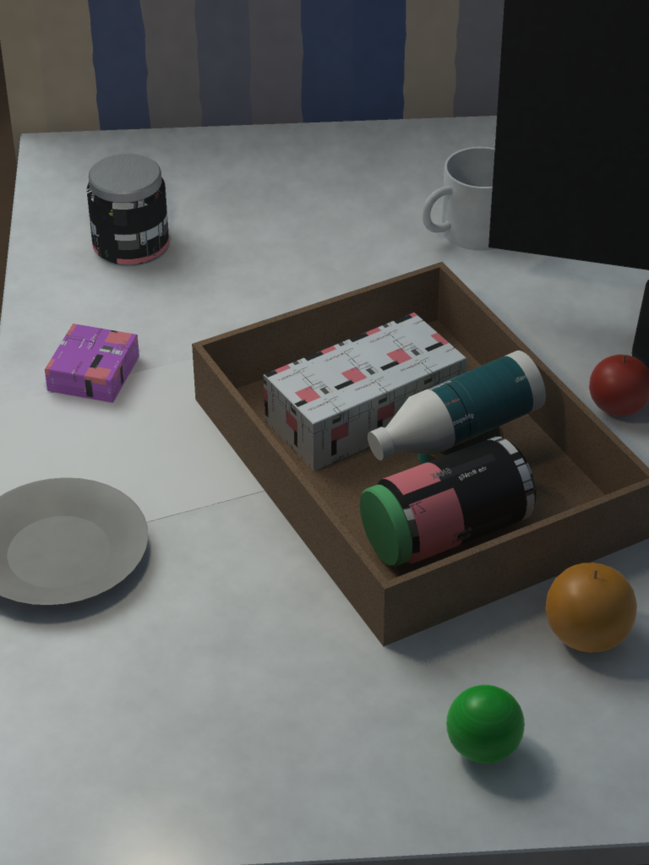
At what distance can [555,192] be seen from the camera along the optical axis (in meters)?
2.001

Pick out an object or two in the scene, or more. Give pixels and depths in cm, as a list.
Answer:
- jar (448,502): 175.4 cm
- ball (485,724): 157.6 cm

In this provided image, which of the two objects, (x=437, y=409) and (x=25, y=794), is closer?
(x=25, y=794)

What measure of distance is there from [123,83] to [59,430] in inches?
23.14

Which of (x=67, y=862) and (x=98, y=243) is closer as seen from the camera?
(x=67, y=862)

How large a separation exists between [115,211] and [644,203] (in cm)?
58.7

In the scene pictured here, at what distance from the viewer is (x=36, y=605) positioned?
176.3 centimetres

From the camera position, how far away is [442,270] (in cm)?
203.4

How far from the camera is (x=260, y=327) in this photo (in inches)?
77.21

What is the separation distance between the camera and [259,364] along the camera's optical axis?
1992mm

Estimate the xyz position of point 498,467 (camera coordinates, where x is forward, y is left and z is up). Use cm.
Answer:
(177.9, -16.4, -3.3)

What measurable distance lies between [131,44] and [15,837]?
3.628 ft

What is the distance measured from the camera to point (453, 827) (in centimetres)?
156.9

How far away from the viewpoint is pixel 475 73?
2371 mm

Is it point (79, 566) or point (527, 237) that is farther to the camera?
point (527, 237)

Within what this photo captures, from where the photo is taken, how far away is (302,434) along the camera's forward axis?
1.887 meters

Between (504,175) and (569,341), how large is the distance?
199 mm

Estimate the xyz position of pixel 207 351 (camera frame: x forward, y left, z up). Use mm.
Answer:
(1945, 121, 83)
